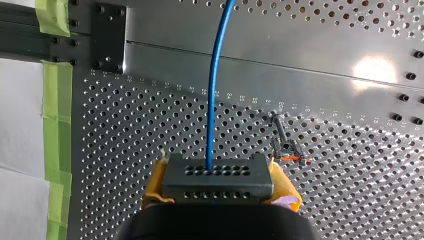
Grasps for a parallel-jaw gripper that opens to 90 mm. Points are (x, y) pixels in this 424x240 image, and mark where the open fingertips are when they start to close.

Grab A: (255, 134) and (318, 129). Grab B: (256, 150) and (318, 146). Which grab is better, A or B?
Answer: B

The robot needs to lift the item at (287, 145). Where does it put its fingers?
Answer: [[285, 161], [288, 136]]

